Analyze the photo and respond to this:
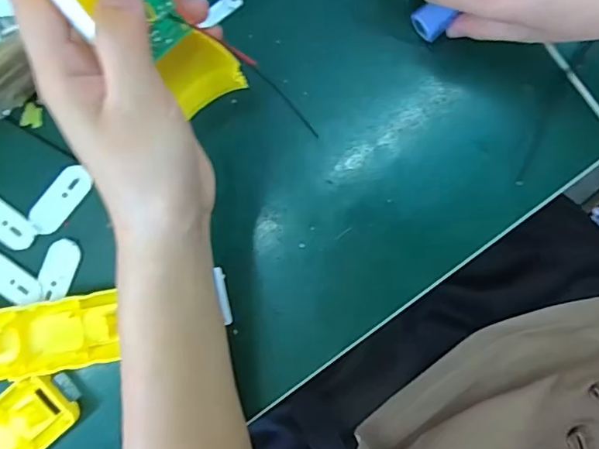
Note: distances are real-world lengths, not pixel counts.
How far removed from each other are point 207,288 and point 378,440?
204 mm

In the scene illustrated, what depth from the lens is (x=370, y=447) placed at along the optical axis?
383 mm

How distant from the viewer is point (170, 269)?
246 mm

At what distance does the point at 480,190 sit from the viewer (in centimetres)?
30.3

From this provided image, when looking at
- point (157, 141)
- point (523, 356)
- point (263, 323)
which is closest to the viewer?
point (157, 141)

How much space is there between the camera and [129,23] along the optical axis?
20.7 cm

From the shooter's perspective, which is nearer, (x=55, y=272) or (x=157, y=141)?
(x=157, y=141)

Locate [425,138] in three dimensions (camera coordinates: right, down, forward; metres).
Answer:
(0.078, -0.052, 0.310)

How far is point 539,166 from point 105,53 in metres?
0.240

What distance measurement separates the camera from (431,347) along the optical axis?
42.0 cm

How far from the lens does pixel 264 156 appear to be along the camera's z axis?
0.325 metres

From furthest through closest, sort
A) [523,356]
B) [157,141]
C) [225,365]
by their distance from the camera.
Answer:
[523,356]
[225,365]
[157,141]

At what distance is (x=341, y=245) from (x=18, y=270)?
0.679 ft

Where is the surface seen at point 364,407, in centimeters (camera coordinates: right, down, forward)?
(5.3, 14.7, 41.5)

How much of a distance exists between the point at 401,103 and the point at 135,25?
163 mm

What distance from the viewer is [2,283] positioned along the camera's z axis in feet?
1.121

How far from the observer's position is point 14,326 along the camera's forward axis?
32.1 centimetres

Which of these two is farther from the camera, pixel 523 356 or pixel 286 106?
pixel 523 356

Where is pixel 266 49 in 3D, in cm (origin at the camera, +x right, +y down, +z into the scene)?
(-2.0, -10.7, 31.8)

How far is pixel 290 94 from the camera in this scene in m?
0.319

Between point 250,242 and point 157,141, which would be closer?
point 157,141

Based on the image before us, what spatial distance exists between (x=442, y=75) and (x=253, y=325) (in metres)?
0.192

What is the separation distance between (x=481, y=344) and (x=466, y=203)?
0.141 meters
